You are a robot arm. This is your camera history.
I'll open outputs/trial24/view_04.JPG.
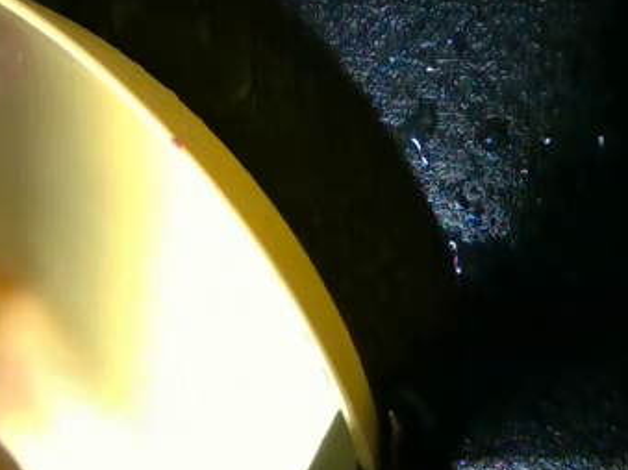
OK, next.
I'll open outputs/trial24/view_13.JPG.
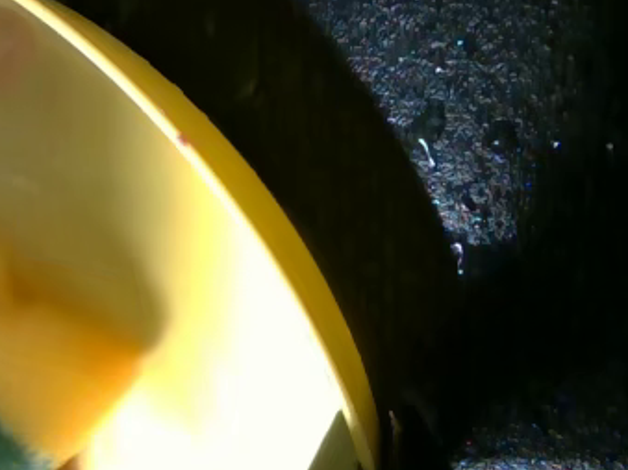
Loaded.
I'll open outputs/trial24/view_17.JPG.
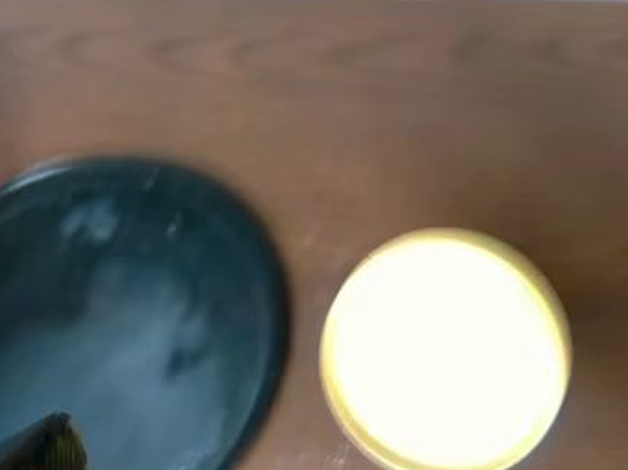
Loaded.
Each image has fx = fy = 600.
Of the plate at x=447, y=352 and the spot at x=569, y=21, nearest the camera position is the plate at x=447, y=352.
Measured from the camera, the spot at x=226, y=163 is 59.5 centimeters away.
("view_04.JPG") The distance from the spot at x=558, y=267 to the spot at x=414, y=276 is 2.0 centimeters.
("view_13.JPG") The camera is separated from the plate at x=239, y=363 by 10.4 centimeters.
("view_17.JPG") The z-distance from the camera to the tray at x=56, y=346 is 52.5 centimeters.
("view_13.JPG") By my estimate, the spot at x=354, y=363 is 9.3 centimeters from the camera.
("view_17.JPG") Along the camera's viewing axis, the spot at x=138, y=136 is 62.5 centimeters out.
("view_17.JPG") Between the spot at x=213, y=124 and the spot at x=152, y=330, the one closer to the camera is the spot at x=152, y=330.
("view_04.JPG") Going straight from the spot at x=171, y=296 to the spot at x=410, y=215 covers 4.7 centimeters.
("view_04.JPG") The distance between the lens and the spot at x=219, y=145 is 9.5 centimeters.
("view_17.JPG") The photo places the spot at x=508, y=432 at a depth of 43.9 centimeters.
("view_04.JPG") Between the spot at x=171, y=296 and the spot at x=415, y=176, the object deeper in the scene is the spot at x=171, y=296.
